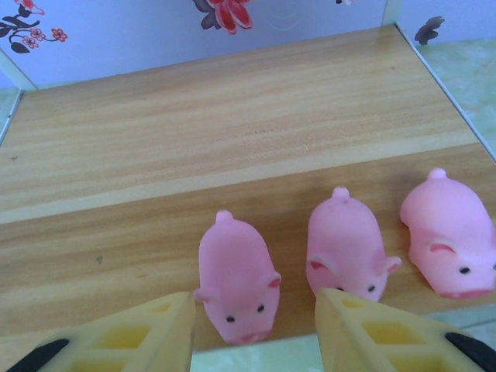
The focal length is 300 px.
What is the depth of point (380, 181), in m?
0.154
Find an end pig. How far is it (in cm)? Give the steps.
Position in the image: (449, 240)
Edge pixels: (435, 168), (464, 297)
Apparent span = √((464 - 435)² + (297 - 168)²) = 132 px
Physical span ≈ 5.1 cm
Distance from the camera = focal length · physical span / apparent span = 300 · 5.1 / 132 = 11.6 cm
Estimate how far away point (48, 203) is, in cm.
17.1
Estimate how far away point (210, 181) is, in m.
0.166
